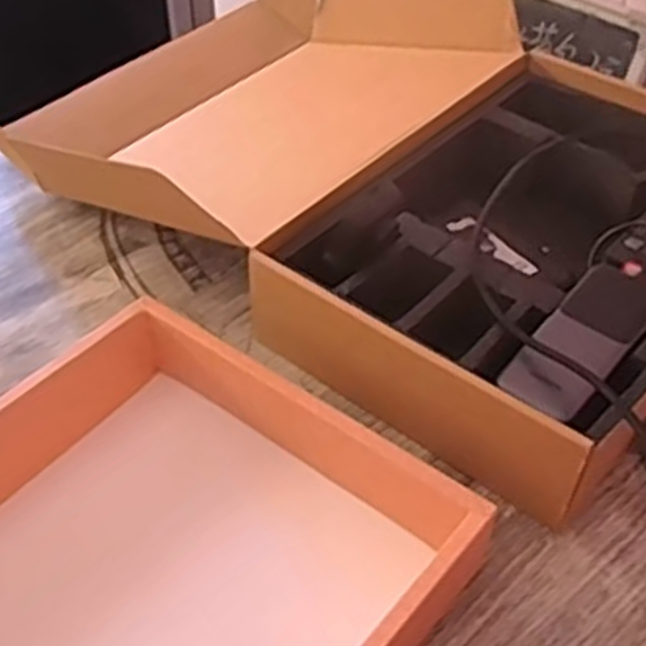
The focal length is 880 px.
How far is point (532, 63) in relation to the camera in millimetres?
792

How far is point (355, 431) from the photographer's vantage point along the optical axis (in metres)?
0.519

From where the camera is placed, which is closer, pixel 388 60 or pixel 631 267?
pixel 631 267

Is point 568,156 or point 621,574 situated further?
point 568,156

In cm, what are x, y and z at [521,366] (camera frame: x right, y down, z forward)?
(12.4, 2.8, 56.6)

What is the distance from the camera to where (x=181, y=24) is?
1.370 metres

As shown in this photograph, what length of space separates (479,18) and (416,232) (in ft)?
0.926

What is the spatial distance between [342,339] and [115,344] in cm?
15.3

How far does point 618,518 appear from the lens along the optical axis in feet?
1.827

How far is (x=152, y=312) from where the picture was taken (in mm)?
594

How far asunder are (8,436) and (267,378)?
0.166 meters

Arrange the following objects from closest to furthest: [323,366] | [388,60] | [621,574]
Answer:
1. [621,574]
2. [323,366]
3. [388,60]

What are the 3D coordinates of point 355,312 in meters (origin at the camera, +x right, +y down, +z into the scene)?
(0.019, -0.006, 0.561)

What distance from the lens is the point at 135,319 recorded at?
0.597 metres

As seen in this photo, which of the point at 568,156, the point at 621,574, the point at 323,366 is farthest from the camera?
the point at 568,156

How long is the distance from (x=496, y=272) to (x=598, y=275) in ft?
0.216

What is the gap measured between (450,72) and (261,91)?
18.3 centimetres

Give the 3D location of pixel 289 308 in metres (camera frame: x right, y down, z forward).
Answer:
(-0.023, -0.009, 0.597)

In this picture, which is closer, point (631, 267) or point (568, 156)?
point (631, 267)

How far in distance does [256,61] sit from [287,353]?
0.392 m

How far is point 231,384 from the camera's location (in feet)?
1.881

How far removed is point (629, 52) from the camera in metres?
1.402

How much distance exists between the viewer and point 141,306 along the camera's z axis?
59.5 cm
